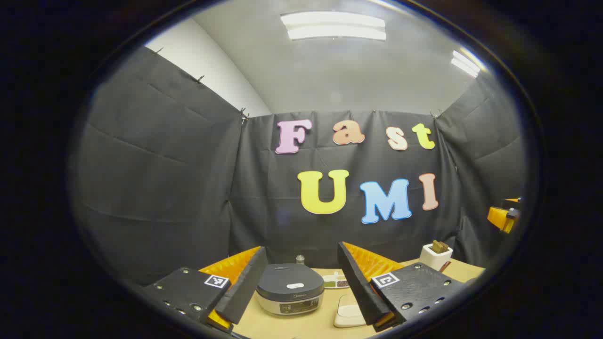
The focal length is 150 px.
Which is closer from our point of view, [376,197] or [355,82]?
[376,197]

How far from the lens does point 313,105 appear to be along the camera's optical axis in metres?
3.002

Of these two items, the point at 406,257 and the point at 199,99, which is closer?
the point at 406,257

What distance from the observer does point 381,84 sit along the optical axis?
1922mm

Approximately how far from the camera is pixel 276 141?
1249 millimetres

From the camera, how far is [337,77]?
6.960ft

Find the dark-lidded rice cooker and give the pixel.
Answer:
(289, 292)

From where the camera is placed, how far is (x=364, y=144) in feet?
3.529

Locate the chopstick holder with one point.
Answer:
(435, 255)

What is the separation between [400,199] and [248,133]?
1440 millimetres

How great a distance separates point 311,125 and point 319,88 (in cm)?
189.3

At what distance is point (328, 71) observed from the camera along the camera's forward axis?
2.045m

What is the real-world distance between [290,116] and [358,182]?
36.26 inches

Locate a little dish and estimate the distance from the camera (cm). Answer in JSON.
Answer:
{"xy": [335, 281], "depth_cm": 59.9}

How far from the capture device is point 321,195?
1.014 m

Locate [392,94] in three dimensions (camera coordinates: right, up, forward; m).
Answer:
(1.650, 1.584, 2.031)

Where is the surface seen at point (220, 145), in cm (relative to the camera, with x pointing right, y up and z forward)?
(-68.2, 24.6, 111.7)

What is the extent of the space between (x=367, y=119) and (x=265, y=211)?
3.926 feet

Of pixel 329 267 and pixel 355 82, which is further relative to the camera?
pixel 355 82

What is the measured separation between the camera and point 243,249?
966mm
